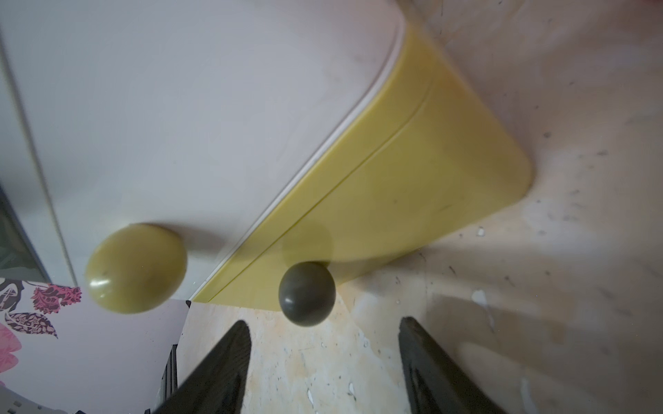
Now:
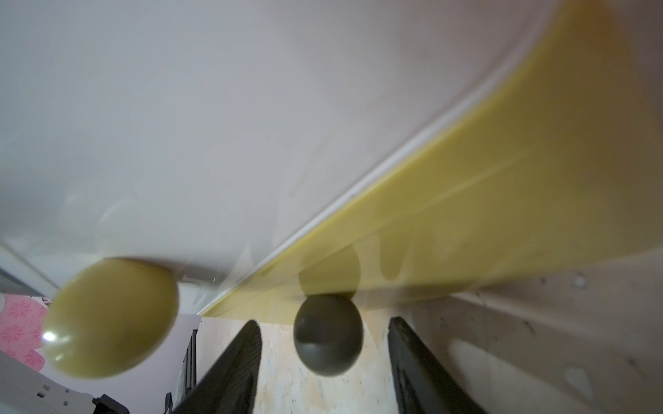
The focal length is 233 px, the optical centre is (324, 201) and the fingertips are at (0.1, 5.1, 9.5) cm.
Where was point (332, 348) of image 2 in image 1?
[311, 300]
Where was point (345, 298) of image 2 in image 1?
[321, 265]
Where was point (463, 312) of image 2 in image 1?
[411, 270]
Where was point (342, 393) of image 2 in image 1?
[321, 358]
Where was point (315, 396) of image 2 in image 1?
[298, 367]
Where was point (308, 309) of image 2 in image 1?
[289, 274]
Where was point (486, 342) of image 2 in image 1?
[425, 287]
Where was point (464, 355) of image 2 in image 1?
[411, 300]
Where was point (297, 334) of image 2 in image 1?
[280, 295]
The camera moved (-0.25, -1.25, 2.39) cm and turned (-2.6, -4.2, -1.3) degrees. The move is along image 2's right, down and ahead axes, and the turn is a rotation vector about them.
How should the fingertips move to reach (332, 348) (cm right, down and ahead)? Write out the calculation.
In image 1: (311, 300)
Lens distortion: small
Without the rotation = (311, 300) rotated by (2.6, 4.2, 1.3) degrees = (326, 287)
Shift in y = 287 − 348 = -61 px
Pixels from centre = 287 − 201 = 86 px
Depth = (focal length × move down − pixels from centre × move ahead) / shift = (233 × (-1.25) − 86 × 2.39) / (-61) = (-291.25 − 205.54) / (-61) = -496.79 / (-61) = 8.1 cm
Right of the camera ≈ 0.3 cm
Down from the camera ≈ 4.8 cm
Offset = (right, down, depth) − fingertips = (0.3, 4.8, 8.1) − (0.1, 5.1, 9.5) = (0.2, -0.3, -1.4) cm
Is that point where the fingertips would close? yes
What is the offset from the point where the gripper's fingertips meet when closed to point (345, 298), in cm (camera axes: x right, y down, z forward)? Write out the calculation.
In image 1: (321, 265)
Lens distortion: small
Without the rotation = (321, 265) rotated by (2.6, 4.2, 1.3) degrees = (337, 254)
Shift in y = 254 − 298 = -44 px
Pixels from centre = 254 − 201 = 53 px
Depth = (focal length × move down − pixels from centre × move ahead) / shift = (233 × (-1.25) − 53 × 2.39) / (-44) = (-291.25 − 126.67) / (-44) = -417.92 / (-44) = 9.5 cm
Right of the camera ≈ 0.9 cm
Down from the camera ≈ 3.7 cm
Offset = (right, down, depth) − fingertips = (0.9, 3.7, 9.5) − (0.1, 5.1, 9.5) = (0.8, -1.4, 0.0) cm
Is that point where the fingertips would close? maybe
